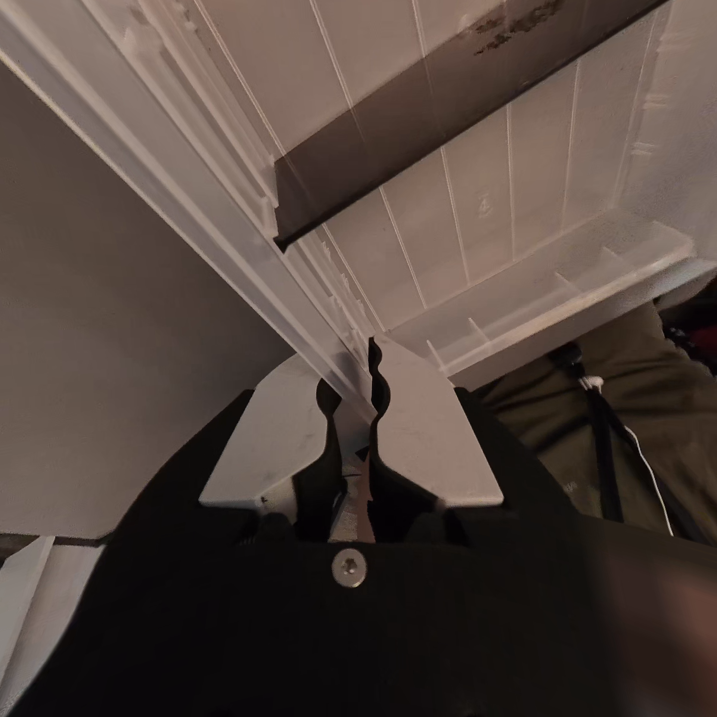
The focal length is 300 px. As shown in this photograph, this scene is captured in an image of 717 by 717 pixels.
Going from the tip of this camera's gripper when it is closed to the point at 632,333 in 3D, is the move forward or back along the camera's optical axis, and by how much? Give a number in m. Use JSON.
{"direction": "forward", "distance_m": 0.231}

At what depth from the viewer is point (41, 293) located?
14.7 centimetres

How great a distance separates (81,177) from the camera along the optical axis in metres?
0.121

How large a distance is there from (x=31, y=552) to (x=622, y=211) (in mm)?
2656

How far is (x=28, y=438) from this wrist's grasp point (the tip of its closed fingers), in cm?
24.4

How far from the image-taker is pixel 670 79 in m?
0.153

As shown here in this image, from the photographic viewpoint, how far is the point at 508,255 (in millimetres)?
206

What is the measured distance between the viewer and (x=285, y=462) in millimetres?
72

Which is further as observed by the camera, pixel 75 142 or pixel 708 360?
pixel 708 360

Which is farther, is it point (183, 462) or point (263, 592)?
point (183, 462)

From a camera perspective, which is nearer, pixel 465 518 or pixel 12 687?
pixel 465 518

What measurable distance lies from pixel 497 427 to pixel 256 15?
0.508 ft

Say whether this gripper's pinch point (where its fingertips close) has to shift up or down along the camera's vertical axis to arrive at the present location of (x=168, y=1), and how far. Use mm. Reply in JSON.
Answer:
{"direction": "up", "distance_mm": 93}

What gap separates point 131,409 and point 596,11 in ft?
0.978

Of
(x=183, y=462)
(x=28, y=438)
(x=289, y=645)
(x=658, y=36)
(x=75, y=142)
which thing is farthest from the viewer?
(x=28, y=438)

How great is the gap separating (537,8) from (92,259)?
20.6 cm

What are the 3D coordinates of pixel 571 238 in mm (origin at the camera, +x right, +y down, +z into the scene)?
(145, -82, 204)

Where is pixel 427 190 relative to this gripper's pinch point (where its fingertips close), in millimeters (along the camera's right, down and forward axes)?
(37, -80, 16)

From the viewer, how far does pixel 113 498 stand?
0.287 m

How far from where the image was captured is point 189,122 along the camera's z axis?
0.063 metres

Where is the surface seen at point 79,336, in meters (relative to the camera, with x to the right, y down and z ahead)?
(-0.154, -0.012, 0.166)

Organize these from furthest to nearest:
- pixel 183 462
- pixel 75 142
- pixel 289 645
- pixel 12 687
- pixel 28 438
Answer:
pixel 12 687
pixel 28 438
pixel 75 142
pixel 183 462
pixel 289 645

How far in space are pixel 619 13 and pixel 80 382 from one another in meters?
0.289

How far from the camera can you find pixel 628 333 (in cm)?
37.5

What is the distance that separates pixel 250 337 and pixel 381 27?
16.1 centimetres

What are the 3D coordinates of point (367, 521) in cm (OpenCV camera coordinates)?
(1.3, 22.5, 41.7)

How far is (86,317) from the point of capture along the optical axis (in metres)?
0.160
